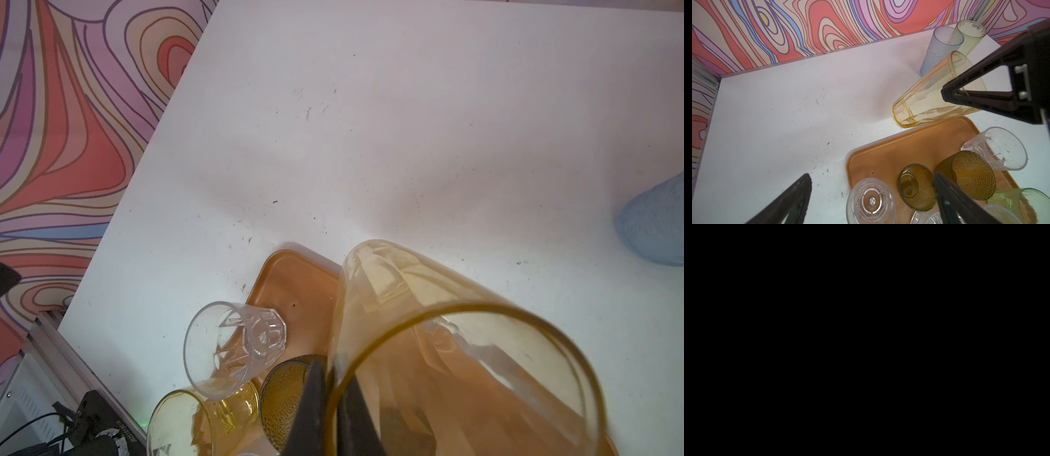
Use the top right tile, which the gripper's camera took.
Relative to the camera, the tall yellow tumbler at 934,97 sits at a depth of 181 millimeters.
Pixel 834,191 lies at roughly 300 millimeters from the camera.
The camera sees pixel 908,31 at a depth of 610 millimeters.
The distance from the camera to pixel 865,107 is 404 millimeters.
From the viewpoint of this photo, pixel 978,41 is 357 millimeters away.
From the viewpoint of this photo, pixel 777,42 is 460 millimeters away.
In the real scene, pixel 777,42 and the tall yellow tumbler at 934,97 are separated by 559 millimeters, point to point.
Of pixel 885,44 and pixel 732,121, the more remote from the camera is pixel 885,44.
